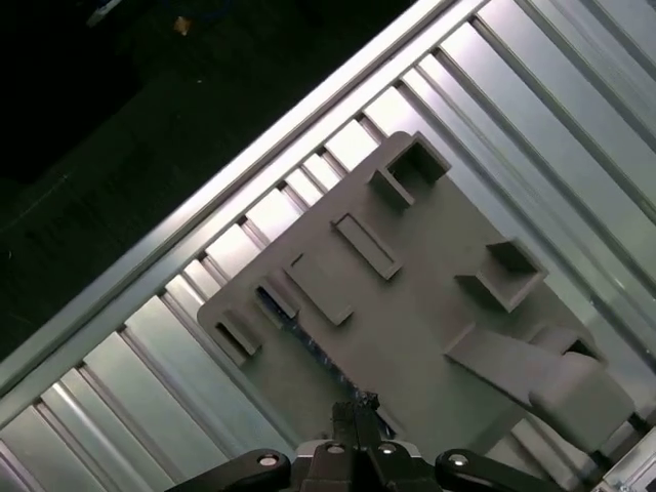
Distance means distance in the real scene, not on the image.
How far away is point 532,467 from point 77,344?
0.350 metres

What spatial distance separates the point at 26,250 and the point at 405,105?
3.836 ft

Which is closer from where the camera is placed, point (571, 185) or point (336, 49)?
point (571, 185)

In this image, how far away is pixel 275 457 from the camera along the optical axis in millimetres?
114

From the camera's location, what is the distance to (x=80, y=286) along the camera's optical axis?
1.087 metres

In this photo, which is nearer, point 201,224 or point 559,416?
point 559,416

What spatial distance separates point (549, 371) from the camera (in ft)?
0.561

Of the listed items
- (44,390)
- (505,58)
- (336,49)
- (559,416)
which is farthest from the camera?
(336,49)

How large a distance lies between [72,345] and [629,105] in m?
0.462

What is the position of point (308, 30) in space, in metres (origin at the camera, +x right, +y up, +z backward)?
(-0.053, 0.626, -1.141)

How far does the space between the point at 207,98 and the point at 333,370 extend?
3.390 ft

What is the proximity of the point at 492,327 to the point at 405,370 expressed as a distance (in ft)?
0.234

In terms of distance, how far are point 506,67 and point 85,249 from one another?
43.95 inches

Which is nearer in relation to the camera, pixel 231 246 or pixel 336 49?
pixel 231 246

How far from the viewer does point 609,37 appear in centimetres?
31.6

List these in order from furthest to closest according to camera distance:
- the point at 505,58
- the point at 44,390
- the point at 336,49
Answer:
the point at 336,49 > the point at 505,58 > the point at 44,390

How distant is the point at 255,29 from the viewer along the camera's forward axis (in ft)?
3.732

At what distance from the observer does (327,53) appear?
1.138 meters

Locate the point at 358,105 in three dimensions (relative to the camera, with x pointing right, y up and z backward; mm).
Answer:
(24, 112, -309)

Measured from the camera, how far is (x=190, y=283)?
0.984ft

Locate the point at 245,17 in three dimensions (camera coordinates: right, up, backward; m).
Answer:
(-0.229, 0.661, -1.139)

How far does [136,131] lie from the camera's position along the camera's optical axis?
110.9 cm

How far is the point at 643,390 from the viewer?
303 millimetres
